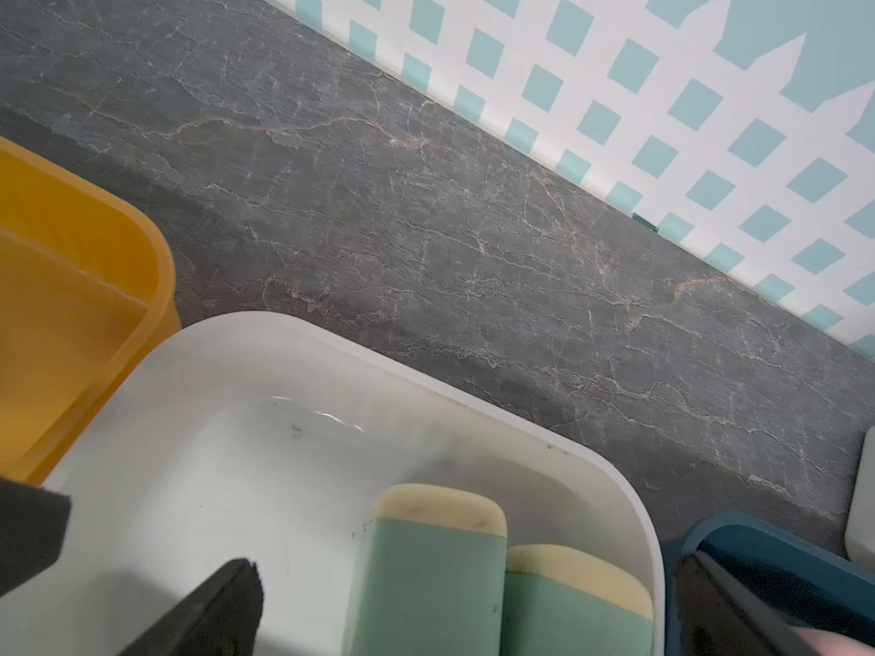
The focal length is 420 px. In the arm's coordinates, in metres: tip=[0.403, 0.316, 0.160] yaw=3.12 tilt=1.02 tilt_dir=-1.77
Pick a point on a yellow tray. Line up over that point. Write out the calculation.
Yellow tray: at (19, 271)
Going straight down, the gripper lands at: (413, 601)
Gap right in the image: about -0.212 m
Gap up in the image: about 0.143 m
Image right, in the arm's axes = (cos(yaw), sin(yaw)) = (cos(3.12), sin(3.12)) = (-1.000, 0.022)
Image up, in the arm's axes = (-sin(yaw), cos(yaw)) = (-0.022, -1.000)
Move = gap right * image right + gap up * image up = -0.212 * (-1.000, 0.022) + 0.143 * (-0.022, -1.000) = (0.209, -0.148) m
Target = tip + move = (0.403, 0.316) + (0.209, -0.148) = (0.612, 0.168) m
Distance to move = sqrt(0.209^2 + (-0.148)^2) = 0.256 m
Lined up before moving (within 0.02 m)? 0.256 >= 0.02, so no
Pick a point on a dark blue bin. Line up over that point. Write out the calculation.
Dark blue bin: at (827, 595)
Going straight down, the gripper lands at: (413, 601)
Gap right in the image: about 0.253 m
Gap up in the image: about 0.006 m
Image right, in the arm's axes = (cos(yaw), sin(yaw)) = (cos(3.12), sin(3.12)) = (-1.000, 0.022)
Image up, in the arm's axes = (-sin(yaw), cos(yaw)) = (-0.022, -1.000)
Move = gap right * image right + gap up * image up = 0.253 * (-1.000, 0.022) + 0.006 * (-0.022, -1.000) = (-0.253, 0.000) m
Target = tip + move = (0.403, 0.316) + (-0.253, 0.000) = (0.150, 0.316) m
Distance to move = sqrt((-0.253)^2 + 0.000^2) = 0.253 m
Lined up before moving (within 0.02 m)? 0.253 >= 0.02, so no
